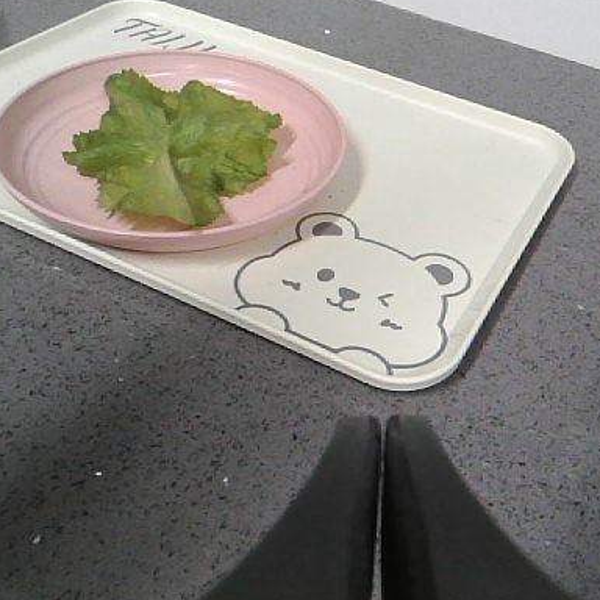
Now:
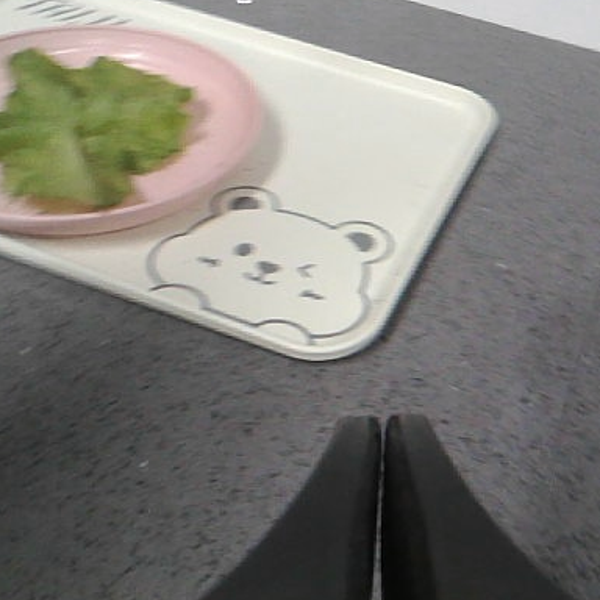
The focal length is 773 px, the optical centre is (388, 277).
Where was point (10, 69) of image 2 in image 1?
[108, 89]
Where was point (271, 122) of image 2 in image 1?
[354, 151]
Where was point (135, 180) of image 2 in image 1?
[224, 201]
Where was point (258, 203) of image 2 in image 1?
[340, 230]
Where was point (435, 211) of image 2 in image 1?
[514, 248]
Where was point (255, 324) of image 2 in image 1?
[335, 349]
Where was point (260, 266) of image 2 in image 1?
[341, 292]
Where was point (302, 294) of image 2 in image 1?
[381, 323]
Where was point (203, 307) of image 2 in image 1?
[286, 329]
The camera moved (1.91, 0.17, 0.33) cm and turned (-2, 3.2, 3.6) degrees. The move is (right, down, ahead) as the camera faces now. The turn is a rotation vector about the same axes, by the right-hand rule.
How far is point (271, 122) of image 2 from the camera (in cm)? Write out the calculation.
Match in image 1: (354, 151)
Lens distortion: small
With the camera's turn undone = (354, 151) rotated by (2, -3.2, -3.6) degrees = (301, 126)
Shift in x = 301 − 271 = 30 px
Pixels from centre = 301 − 388 = -87 px
Depth = (focal length × move right − pixels from centre × move ahead) ÷ shift = (773 × 1.91 − (-87) × 0.33) ÷ 30 = (1476.43 − (-28.71)) ÷ 30 = 1505.14 ÷ 30 = 50.2 cm
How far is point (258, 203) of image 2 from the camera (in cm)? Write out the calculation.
Match in image 1: (340, 230)
Lens distortion: small
With the camera's turn undone = (340, 230) rotated by (2, -3.2, -3.6) degrees = (293, 207)
Shift in x = 293 − 258 = 35 px
Pixels from centre = 293 − 388 = -95 px
Depth = (focal length × move right − pixels from centre × move ahead) ÷ shift = (773 × 1.91 − (-95) × 0.33) ÷ 35 = (1476.43 − (-31.35)) ÷ 35 = 1507.78 ÷ 35 = 43.1 cm
